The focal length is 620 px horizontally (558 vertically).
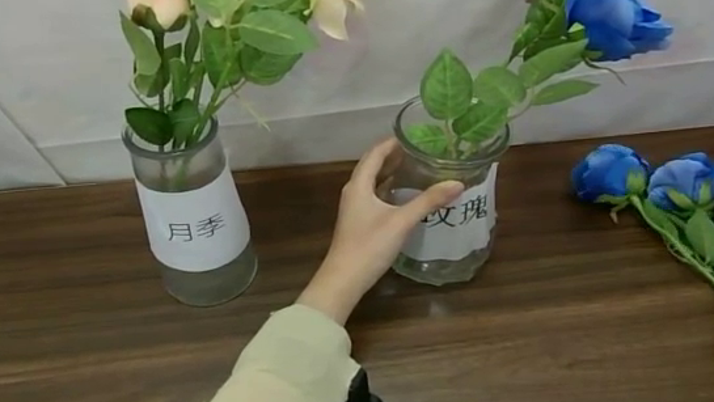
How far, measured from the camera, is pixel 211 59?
42.0 centimetres

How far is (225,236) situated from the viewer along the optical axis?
1.669 feet

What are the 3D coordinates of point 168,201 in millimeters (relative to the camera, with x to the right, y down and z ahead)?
(-142, -1, 465)

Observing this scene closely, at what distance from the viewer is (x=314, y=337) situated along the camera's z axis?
41.2 centimetres

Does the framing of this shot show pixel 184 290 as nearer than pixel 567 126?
Yes

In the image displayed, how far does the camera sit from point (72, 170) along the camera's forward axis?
66.0 cm

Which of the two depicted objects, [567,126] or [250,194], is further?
[567,126]

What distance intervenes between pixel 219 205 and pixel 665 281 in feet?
1.387

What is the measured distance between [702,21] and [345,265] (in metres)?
0.454

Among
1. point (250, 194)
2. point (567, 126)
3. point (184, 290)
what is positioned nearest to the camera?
point (184, 290)

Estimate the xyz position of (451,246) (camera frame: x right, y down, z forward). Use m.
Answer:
(0.079, 0.042, 0.527)

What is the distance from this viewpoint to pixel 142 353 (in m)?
0.536

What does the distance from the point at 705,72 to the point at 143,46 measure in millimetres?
585

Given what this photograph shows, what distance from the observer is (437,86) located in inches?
18.51

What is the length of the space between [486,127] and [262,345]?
0.246 meters

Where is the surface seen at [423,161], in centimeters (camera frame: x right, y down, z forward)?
(5.0, -3.4, 46.7)

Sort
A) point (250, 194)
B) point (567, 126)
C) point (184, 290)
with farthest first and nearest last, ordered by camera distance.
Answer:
point (567, 126) → point (250, 194) → point (184, 290)

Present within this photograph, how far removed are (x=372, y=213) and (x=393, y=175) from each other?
2.89 inches

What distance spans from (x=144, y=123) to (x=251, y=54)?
98mm

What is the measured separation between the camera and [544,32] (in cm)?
45.5

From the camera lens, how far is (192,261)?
1.697 ft

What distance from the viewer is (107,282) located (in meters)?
0.584

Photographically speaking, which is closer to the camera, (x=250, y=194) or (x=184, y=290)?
(x=184, y=290)
